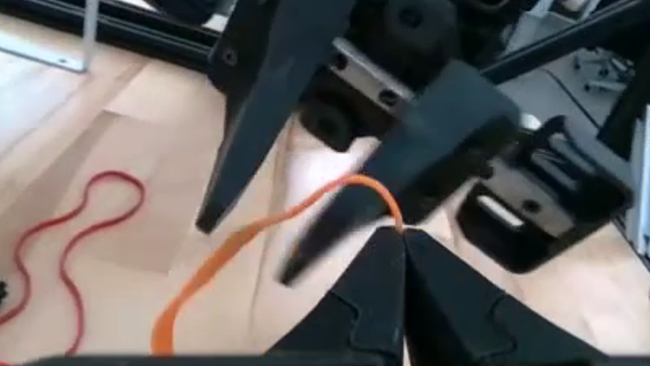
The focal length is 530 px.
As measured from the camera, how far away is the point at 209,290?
0.937 ft

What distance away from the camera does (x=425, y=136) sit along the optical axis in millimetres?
142

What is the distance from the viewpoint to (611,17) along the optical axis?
460mm

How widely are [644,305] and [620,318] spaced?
40mm

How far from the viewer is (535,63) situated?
0.49 metres

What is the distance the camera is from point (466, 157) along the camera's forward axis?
0.496ft

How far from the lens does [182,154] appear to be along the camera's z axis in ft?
1.25

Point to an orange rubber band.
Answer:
(218, 256)

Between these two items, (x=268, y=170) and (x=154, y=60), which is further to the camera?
(x=154, y=60)

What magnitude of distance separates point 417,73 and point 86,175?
0.24 m

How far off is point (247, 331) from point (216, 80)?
0.469 feet

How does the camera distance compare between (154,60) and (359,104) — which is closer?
(359,104)

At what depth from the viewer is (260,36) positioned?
15.6 cm

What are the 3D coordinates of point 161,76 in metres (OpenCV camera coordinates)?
(-0.145, -0.095, 0.472)

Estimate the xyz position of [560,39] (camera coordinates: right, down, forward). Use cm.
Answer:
(22.2, -13.5, 47.8)

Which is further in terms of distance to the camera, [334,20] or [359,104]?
[359,104]

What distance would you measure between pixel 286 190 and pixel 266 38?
0.24 meters

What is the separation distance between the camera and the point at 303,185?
39.7 centimetres
